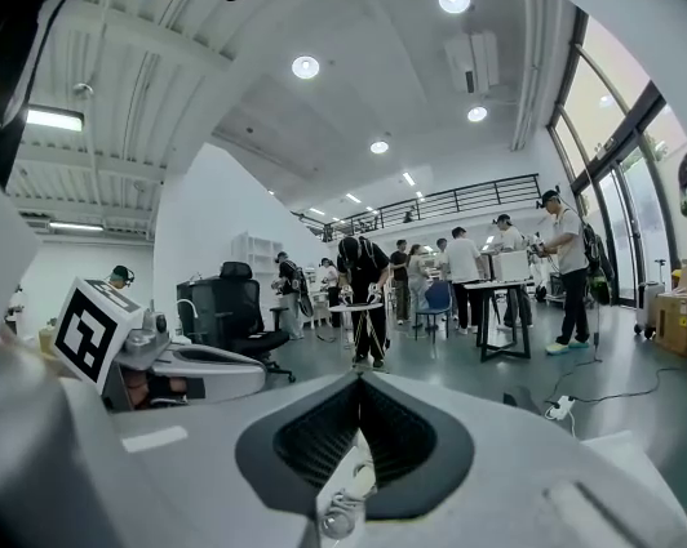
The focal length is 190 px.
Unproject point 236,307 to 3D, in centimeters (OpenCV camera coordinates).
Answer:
(-102.8, 31.7, 176.6)

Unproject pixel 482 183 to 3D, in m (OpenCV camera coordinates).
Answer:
(4.002, -2.696, 4.588)

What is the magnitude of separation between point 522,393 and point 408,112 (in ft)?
20.960

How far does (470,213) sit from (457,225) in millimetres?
493

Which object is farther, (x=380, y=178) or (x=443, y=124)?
(x=380, y=178)

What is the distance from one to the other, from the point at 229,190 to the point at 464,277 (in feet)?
13.972

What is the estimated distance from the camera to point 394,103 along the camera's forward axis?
4078mm

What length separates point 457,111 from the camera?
3.905 meters

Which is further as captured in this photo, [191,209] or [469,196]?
[469,196]

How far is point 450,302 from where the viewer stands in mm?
2382

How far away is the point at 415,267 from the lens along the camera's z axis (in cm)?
311.9

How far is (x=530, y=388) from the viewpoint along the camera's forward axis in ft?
2.827

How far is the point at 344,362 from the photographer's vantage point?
196.4cm

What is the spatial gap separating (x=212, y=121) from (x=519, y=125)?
6.371m

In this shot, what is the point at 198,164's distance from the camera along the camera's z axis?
266.1cm

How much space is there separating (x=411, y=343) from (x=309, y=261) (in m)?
3.216

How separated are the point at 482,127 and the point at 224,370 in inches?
286.07

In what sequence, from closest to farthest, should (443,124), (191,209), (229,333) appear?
1. (229,333)
2. (191,209)
3. (443,124)

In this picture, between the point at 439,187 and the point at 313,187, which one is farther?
the point at 313,187

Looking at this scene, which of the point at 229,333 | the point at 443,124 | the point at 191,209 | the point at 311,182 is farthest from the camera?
the point at 311,182

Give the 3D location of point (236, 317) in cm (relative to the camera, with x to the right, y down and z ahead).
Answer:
(-102.1, 41.3, 174.2)

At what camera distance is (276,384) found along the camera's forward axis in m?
1.551

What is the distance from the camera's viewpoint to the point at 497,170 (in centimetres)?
436.5
